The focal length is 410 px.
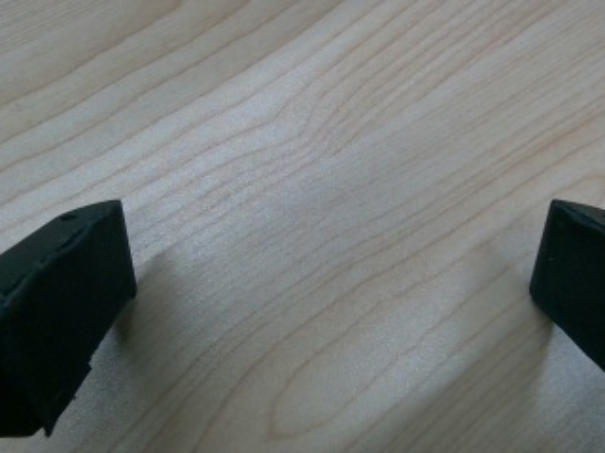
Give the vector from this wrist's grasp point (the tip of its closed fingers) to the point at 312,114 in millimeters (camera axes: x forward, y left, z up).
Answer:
(9, 7, 35)

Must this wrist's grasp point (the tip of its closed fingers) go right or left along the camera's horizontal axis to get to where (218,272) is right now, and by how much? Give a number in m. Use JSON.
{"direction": "left", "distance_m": 0.031}

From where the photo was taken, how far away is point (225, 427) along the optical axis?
9.0 centimetres

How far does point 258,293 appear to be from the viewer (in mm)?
101

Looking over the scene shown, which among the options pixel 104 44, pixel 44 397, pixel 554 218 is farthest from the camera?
pixel 104 44

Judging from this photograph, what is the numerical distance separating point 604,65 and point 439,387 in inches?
4.43

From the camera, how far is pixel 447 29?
132 millimetres

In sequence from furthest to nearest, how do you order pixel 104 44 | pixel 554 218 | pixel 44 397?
pixel 104 44
pixel 554 218
pixel 44 397

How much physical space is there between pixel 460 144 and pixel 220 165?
2.69 inches

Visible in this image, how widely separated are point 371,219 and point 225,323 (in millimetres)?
45

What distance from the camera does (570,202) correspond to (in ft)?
0.265

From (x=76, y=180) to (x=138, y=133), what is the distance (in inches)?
0.84

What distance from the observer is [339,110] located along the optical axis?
121 millimetres

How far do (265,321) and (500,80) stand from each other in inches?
3.97

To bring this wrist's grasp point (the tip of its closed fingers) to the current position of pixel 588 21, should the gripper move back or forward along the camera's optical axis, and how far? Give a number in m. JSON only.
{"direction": "forward", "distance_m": 0.020}

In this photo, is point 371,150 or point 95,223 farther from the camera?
point 371,150

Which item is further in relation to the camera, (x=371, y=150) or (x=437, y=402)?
(x=371, y=150)

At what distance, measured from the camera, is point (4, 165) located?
11.3cm

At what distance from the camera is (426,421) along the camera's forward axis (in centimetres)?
9.1

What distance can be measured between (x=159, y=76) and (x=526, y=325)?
0.403ft

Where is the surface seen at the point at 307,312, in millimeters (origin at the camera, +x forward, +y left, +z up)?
(99, -1, -21)

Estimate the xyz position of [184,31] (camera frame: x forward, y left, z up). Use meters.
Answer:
(0.131, 0.038, 0.062)

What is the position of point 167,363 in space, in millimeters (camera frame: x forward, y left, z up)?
(95, 31, -32)

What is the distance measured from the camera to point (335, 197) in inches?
4.35

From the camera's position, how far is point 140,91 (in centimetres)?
12.2

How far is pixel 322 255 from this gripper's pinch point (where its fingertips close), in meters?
0.010
